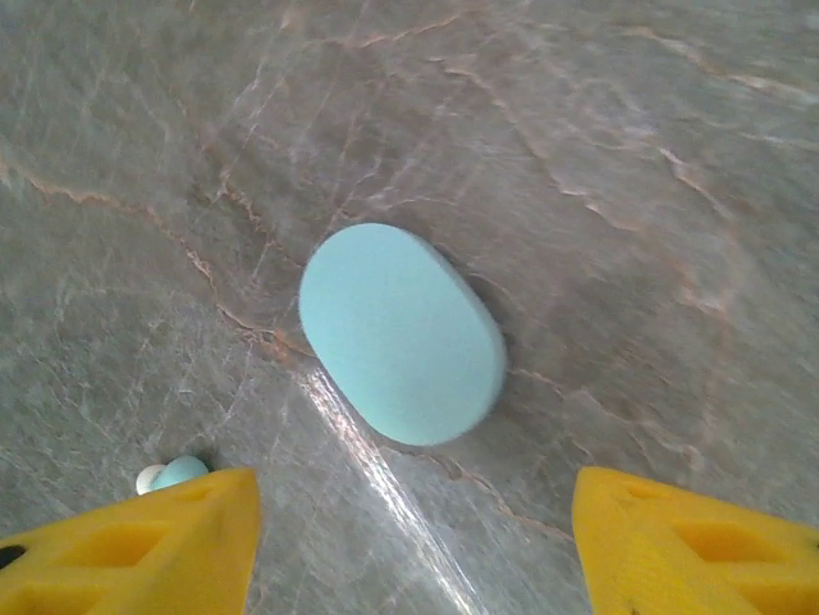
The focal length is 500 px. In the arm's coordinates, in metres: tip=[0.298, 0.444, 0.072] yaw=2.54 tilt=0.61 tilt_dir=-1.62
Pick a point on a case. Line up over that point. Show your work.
Case: pixel (401, 331)
Going straight down, the gripper lands at: (477, 438)
Error right in the image ~ -0.012 m
Error up in the image ~ 0.030 m
Image right, in the arm's axes = (cos(yaw), sin(yaw)) = (cos(2.54), sin(2.54)) = (-0.824, 0.566)
Image up, in the arm's axes = (-sin(yaw), cos(yaw)) = (-0.566, -0.824)
Move = error right * image right + error up * image up = -0.012 * (-0.824, 0.566) + 0.030 * (-0.566, -0.824) = (-0.007, -0.032) m
Goal = tip + move = (0.298, 0.444) + (-0.007, -0.032) = (0.291, 0.412) m
Distance to move = sqrt((-0.007)**2 + (-0.032)**2) = 0.033 m
Lined up already (within 0.02 m)? 0.033 >= 0.02, so no
